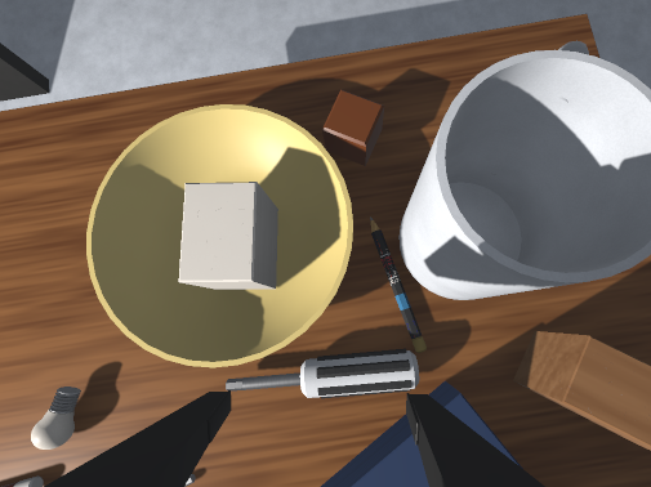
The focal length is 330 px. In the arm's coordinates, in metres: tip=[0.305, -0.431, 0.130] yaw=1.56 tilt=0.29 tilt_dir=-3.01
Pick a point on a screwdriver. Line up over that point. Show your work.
Screwdriver: pixel (344, 375)
Going straight down, the gripper lands at: (334, 370)
Offset right in the picture ≈ 0.006 m
Offset up in the picture ≈ -0.002 m
Picture right, in the arm's axes = (cos(yaw), sin(yaw)) = (cos(1.56), sin(1.56)) = (0.011, 1.000)
Picture up, in the arm's axes = (-sin(yaw), cos(yaw)) = (-1.000, 0.011)
Move = offset right * picture right + offset up * picture up = 0.006 * (0.011, 1.000) + (-0.002) * (-1.000, 0.011) = (0.002, 0.006) m
Goal = tip + move = (0.305, -0.431) + (0.002, 0.006) = (0.307, -0.425) m
Distance to move = sqrt(0.002^2 + 0.006^2) = 0.006 m
Already lined up (within 0.02 m)? 0.006 < 0.02, so yes
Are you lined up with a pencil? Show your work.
Pencil: pixel (397, 287)
Going straight down, the gripper lands at: (334, 370)
Offset right in the picture ≈ 0.037 m
Offset up in the picture ≈ 0.048 m
Picture right, in the arm's axes = (cos(yaw), sin(yaw)) = (cos(1.56), sin(1.56)) = (0.011, 1.000)
Picture up, in the arm's axes = (-sin(yaw), cos(yaw)) = (-1.000, 0.011)
Move = offset right * picture right + offset up * picture up = 0.037 * (0.011, 1.000) + 0.048 * (-1.000, 0.011) = (-0.048, 0.038) m
Goal = tip + move = (0.305, -0.431) + (-0.048, 0.038) = (0.257, -0.393) m
Distance to move = sqrt((-0.048)^2 + 0.038^2) = 0.061 m
Lined up (within 0.02 m)? 0.061 >= 0.02, so no
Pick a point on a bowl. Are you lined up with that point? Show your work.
Bowl: pixel (152, 235)
Going straight down, the gripper lands at: (334, 370)
Offset right in the picture ≈ -0.119 m
Offset up in the picture ≈ 0.081 m
Picture right, in the arm's axes = (cos(yaw), sin(yaw)) = (cos(1.56), sin(1.56)) = (0.011, 1.000)
Picture up, in the arm's axes = (-sin(yaw), cos(yaw)) = (-1.000, 0.011)
Move = offset right * picture right + offset up * picture up = -0.119 * (0.011, 1.000) + 0.081 * (-1.000, 0.011) = (-0.082, -0.118) m
Goal = tip + move = (0.305, -0.431) + (-0.082, -0.118) = (0.223, -0.549) m
Distance to move = sqrt((-0.082)^2 + (-0.118)^2) = 0.144 m
Lined up (within 0.02 m)? 0.144 >= 0.02, so no
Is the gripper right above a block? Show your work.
Block: pixel (228, 236)
Going straight down, the gripper lands at: (334, 370)
Offset right in the picture ≈ -0.053 m
Offset up in the picture ≈ 0.069 m
Picture right, in the arm's axes = (cos(yaw), sin(yaw)) = (cos(1.56), sin(1.56)) = (0.011, 1.000)
Picture up, in the arm's axes = (-sin(yaw), cos(yaw)) = (-1.000, 0.011)
Move = offset right * picture right + offset up * picture up = -0.053 * (0.011, 1.000) + 0.069 * (-1.000, 0.011) = (-0.070, -0.052) m
Goal = tip + move = (0.305, -0.431) + (-0.070, -0.052) = (0.235, -0.483) m
Distance to move = sqrt((-0.070)^2 + (-0.052)^2) = 0.087 m
Lined up (within 0.02 m)? 0.087 >= 0.02, so no
